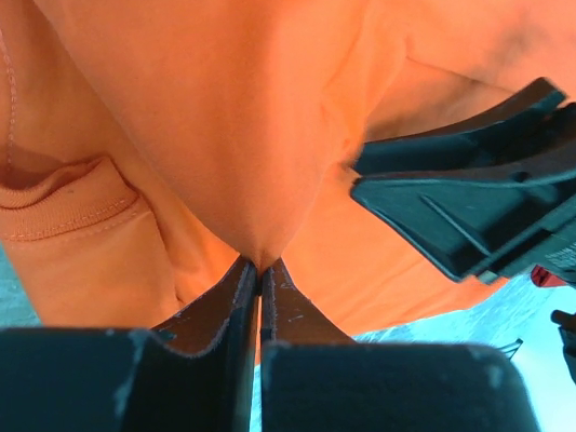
What is the distance between the camera and the surface at (331, 112)? (in centimetres)
Answer:
20.7 cm
Looking at this photo, what's the depth of the surface at (418, 216)? (in centimetres)
Answer:
22.3 cm
depth from camera for the surface at (278, 69)
(in centimetres)
Answer:
16.2 cm
How much extra depth does the surface at (535, 333) have over the surface at (406, 57)? (in centimetres)
Answer:
58.5 cm
the depth at the surface at (451, 150)? (in centimetres)
Answer:
24.4 cm
Estimate how far from the lens the surface at (557, 119) is. (in centimetres)
Answer:
23.0 cm
